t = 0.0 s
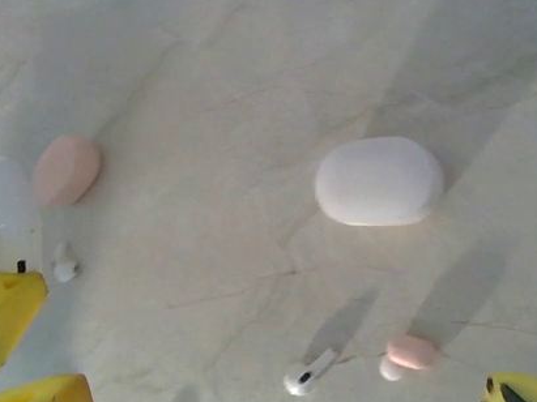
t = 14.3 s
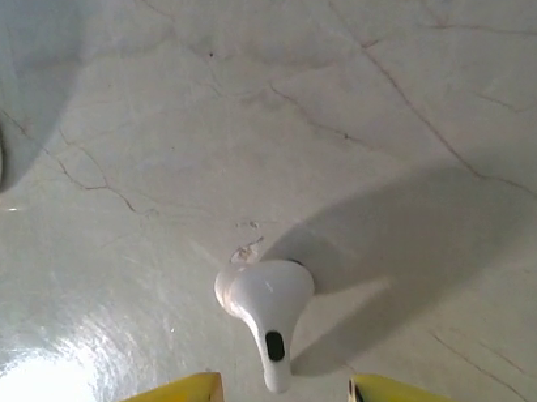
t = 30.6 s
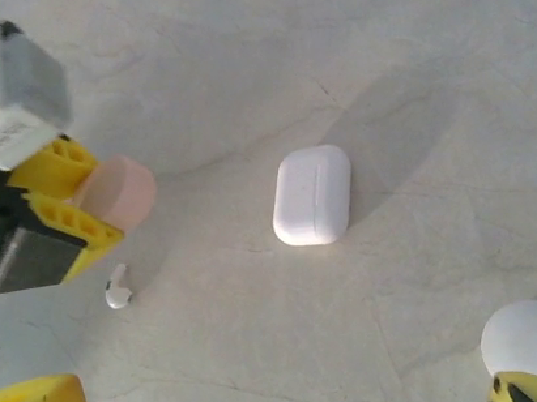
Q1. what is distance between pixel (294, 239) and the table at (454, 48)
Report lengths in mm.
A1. 149 millimetres

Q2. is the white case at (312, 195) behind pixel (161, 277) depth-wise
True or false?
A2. false

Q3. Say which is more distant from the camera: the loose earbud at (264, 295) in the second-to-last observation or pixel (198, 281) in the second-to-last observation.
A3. pixel (198, 281) in the second-to-last observation

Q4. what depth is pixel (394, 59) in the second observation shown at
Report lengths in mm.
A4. 91 millimetres

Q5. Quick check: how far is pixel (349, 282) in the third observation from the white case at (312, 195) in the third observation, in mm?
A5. 52 millimetres

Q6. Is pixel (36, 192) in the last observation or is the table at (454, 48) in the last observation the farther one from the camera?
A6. the table at (454, 48) in the last observation

